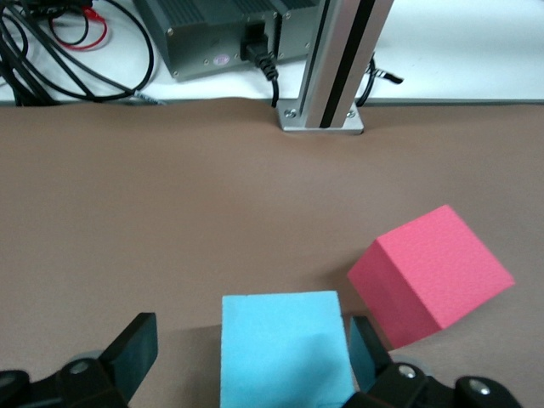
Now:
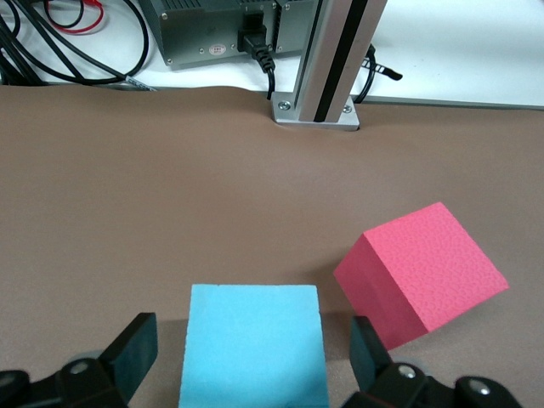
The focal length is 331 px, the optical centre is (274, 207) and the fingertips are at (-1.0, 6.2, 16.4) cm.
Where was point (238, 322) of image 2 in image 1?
[267, 329]
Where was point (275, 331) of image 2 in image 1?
[301, 335]
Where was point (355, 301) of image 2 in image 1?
[369, 301]
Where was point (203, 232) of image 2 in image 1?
[221, 241]
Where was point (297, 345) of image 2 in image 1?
[322, 347]
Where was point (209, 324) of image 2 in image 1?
[241, 332]
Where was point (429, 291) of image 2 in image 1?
[441, 291]
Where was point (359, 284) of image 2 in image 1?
[372, 285]
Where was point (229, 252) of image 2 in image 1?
[248, 259]
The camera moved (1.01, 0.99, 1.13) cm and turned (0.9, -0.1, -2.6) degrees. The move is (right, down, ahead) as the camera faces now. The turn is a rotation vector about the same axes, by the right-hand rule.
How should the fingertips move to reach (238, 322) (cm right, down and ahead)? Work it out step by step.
Same point in image 1: (267, 329)
Lens distortion: small
Corrected for the turn = (267, 329) rotated by (-0.9, 0.1, 2.6) degrees = (262, 334)
Shift in x = 262 - 238 = 24 px
Pixels from centre = 262 - 274 = -12 px
Depth = (focal length * move right - pixels from centre * move ahead) / shift = (331 * 1.01 - (-12) * 1.13) / 24 = (334.31 - (-13.56)) / 24 = 347.87 / 24 = 14.5 cm
Right of the camera = (x - centre x) * depth / focal length = (238 - 274) * 14.5 / 331 = -1.6 cm
Down from the camera = (y - centre y) * depth / focal length = (322 - 207) * 14.5 / 331 = 5.0 cm
From the fingertips = (right, down, depth) - fingertips = (-1.6, 5.0, 14.5) - (-1.0, 6.2, 16.4) = (-0.6, -1.2, -1.9) cm
Between the fingers? maybe
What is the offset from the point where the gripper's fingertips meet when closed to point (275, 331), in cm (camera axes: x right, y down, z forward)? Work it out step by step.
Same point in image 1: (301, 335)
Lens distortion: small
Corrected for the turn = (301, 335) rotated by (-0.9, 0.1, 2.6) degrees = (296, 342)
Shift in x = 296 - 275 = 21 px
Pixels from centre = 296 - 274 = 22 px
Depth = (focal length * move right - pixels from centre * move ahead) / shift = (331 * 1.01 - 22 * 1.13) / 21 = (334.31 - 24.86) / 21 = 309.45 / 21 = 14.7 cm
Right of the camera = (x - centre x) * depth / focal length = (275 - 274) * 14.7 / 331 = 0.0 cm
Down from the camera = (y - centre y) * depth / focal length = (331 - 207) * 14.7 / 331 = 5.5 cm
From the fingertips = (right, down, depth) - fingertips = (0.0, 5.5, 14.7) - (-1.0, 6.2, 16.4) = (1.0, -0.7, -1.7) cm
Between the fingers? yes
